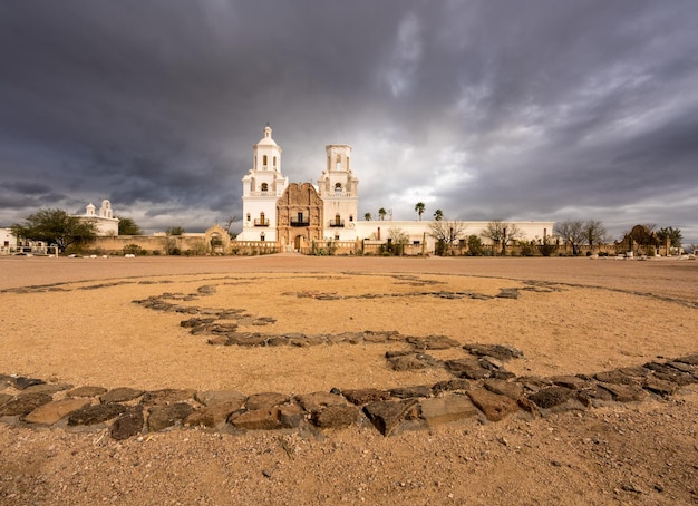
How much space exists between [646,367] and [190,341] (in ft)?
22.5

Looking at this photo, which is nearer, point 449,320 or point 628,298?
point 449,320

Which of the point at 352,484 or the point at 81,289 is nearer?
the point at 352,484

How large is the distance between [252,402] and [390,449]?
1453mm

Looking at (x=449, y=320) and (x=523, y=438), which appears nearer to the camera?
(x=523, y=438)

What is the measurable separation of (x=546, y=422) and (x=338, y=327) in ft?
13.8

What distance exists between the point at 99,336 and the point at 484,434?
6.39 m

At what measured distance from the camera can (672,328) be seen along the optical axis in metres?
6.91

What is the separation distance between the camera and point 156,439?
289 centimetres

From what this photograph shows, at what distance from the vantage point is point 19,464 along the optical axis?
254cm

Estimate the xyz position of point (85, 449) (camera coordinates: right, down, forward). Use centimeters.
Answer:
(-210, 157, 272)

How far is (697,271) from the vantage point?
74.0 ft

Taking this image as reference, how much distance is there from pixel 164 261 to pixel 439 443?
34654mm

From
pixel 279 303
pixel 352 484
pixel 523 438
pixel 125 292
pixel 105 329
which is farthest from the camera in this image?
pixel 125 292

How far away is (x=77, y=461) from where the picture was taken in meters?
2.57

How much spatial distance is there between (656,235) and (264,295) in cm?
6961

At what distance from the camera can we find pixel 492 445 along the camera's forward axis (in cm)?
290

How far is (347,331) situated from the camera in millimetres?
6539

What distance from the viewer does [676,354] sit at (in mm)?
5262

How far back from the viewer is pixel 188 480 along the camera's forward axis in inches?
95.0

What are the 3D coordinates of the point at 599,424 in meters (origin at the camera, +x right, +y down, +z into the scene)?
(2.36, 1.61, 3.22)

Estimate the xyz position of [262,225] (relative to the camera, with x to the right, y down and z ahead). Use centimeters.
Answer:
(-1481, -468, 5862)

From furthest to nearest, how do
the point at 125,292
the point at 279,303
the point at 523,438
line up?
the point at 125,292 > the point at 279,303 > the point at 523,438
